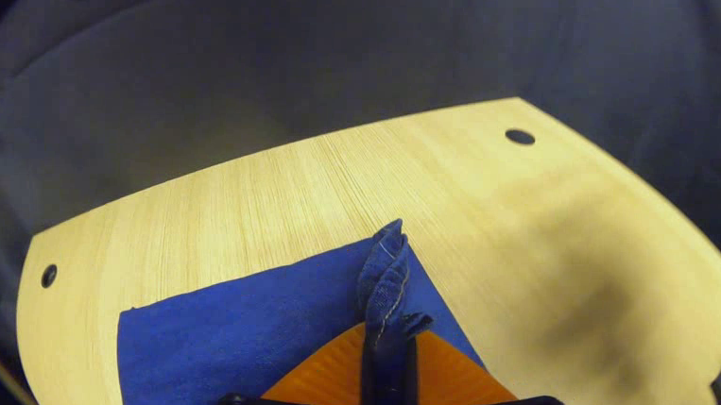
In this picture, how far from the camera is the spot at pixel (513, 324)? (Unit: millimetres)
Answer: About 225 mm
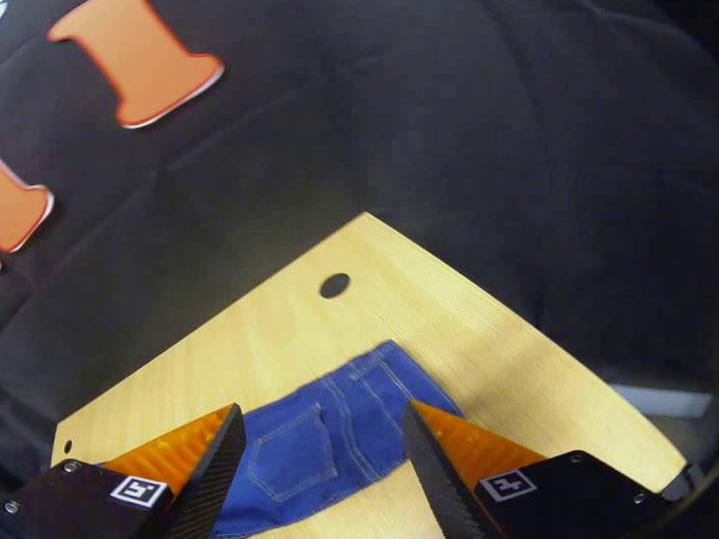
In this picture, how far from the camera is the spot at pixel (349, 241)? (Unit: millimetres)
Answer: About 460 mm
